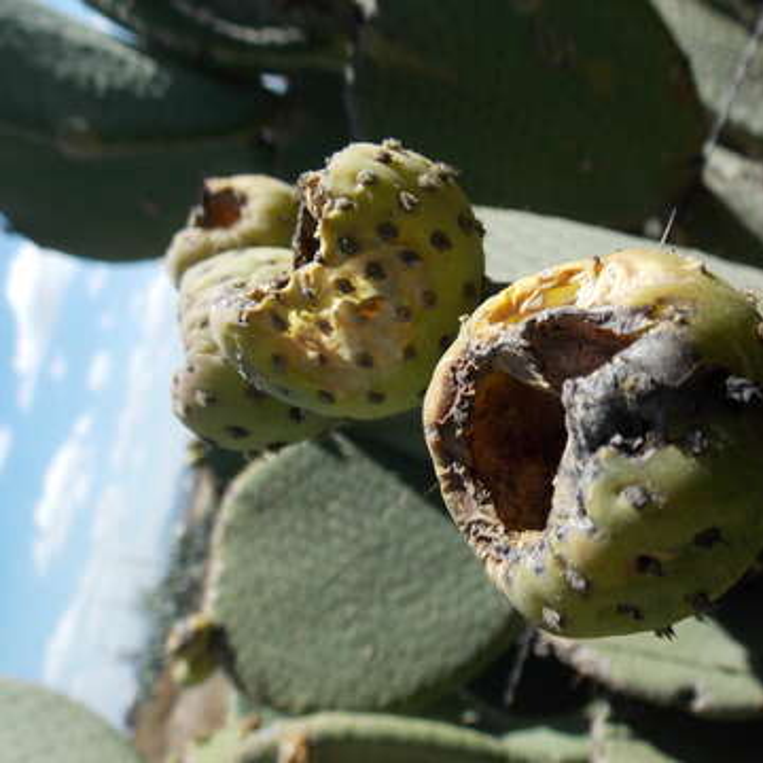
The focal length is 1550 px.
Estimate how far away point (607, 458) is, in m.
0.21
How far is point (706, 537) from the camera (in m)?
0.21
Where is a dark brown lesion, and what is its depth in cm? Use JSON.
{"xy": [516, 418], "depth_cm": 23.9}
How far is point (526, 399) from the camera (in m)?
0.24
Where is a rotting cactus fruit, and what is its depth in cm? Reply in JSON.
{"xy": [615, 441], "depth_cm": 21.1}
